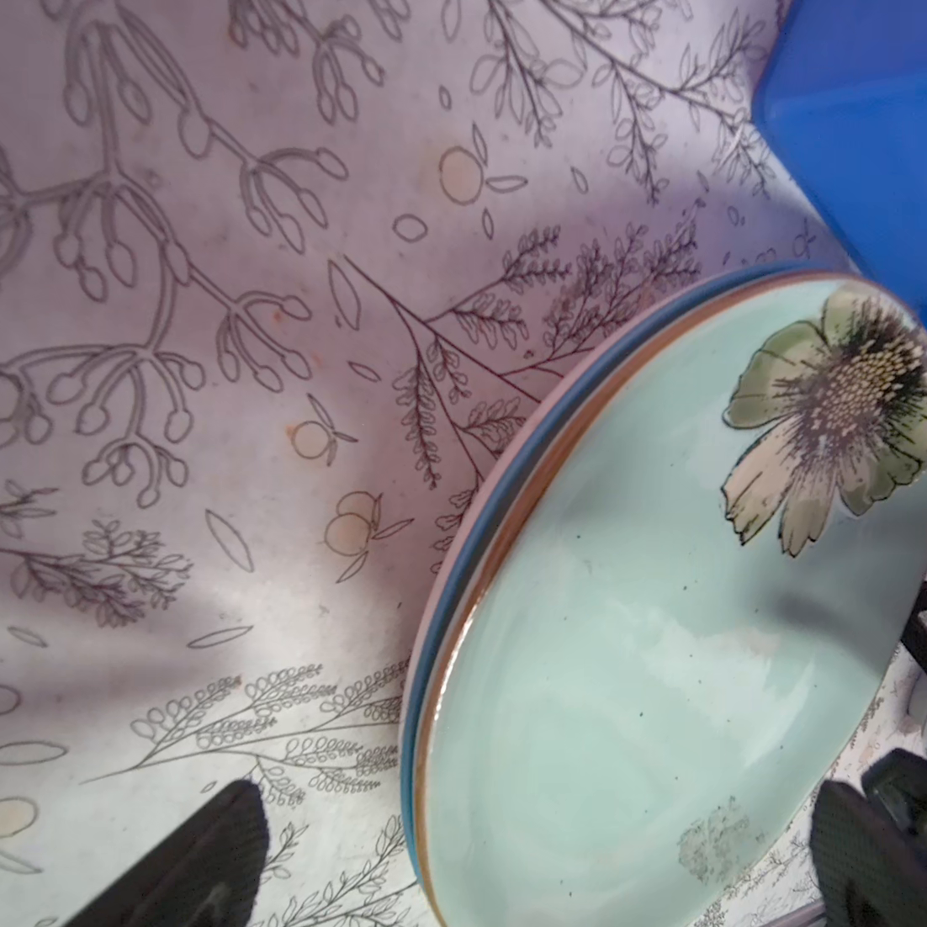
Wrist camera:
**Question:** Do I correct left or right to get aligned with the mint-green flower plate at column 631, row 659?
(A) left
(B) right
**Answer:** B

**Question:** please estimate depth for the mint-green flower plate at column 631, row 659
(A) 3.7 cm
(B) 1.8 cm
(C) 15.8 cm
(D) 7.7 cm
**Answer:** C

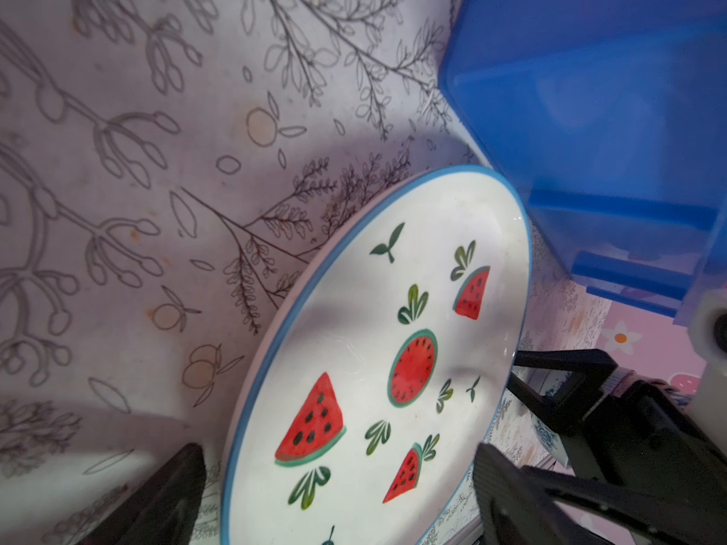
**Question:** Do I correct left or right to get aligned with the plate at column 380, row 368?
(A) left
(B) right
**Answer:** B

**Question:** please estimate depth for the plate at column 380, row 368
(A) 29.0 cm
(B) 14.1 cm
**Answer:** B

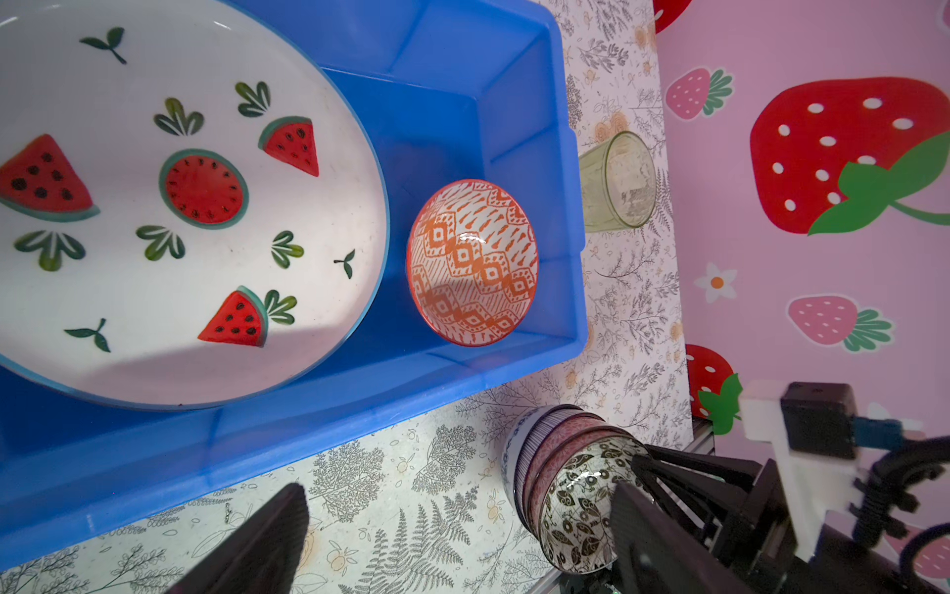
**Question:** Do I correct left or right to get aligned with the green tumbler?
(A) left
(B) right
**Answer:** B

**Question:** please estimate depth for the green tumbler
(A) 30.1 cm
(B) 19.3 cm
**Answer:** A

